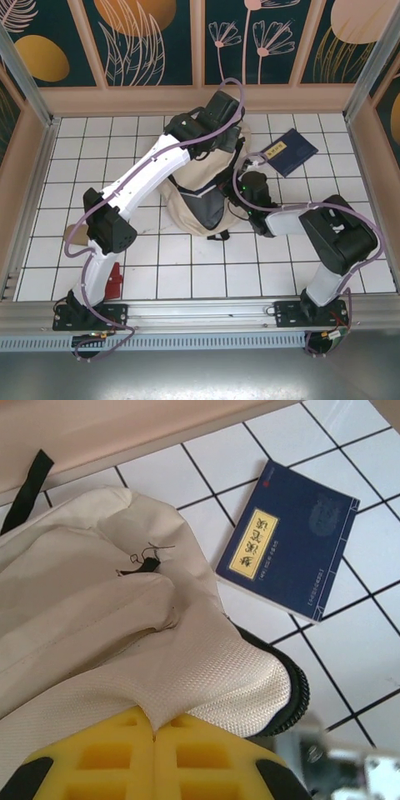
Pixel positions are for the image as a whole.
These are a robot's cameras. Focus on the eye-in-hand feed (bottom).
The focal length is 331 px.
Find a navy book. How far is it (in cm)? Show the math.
Position in the image: (290, 537)
Edge pixels: (240, 518), (339, 562)
Span in pixels = sqrt((339 - 240)^2 + (562 - 518)^2) = 108 px
Physical span: about 12.8 cm
Distance from the camera = focal length * physical span / span in pixels = 331 * 12.8 / 108 = 39.2 cm
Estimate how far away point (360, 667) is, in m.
0.353
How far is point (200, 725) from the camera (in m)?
0.078
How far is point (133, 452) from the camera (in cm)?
45.4
